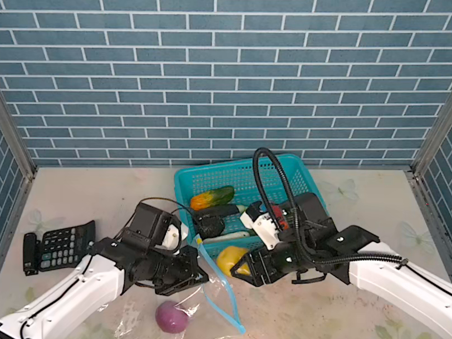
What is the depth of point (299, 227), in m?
0.659
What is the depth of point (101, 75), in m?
1.025
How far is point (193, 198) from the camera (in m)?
1.112
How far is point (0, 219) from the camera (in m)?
1.120
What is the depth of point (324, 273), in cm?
63.1
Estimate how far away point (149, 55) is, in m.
0.987
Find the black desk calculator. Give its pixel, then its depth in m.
(53, 241), 1.048 m
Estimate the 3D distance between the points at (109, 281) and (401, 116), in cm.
94.3
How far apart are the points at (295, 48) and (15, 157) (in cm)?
83.8
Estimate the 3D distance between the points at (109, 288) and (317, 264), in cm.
30.6
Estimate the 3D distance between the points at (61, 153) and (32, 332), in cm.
85.7
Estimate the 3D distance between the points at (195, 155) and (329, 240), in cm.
68.3
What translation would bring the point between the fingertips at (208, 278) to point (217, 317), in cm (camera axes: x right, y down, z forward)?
1.9, 7.5, -1.8
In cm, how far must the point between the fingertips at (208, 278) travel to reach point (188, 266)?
10.6
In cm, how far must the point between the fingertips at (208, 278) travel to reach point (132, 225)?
23.0
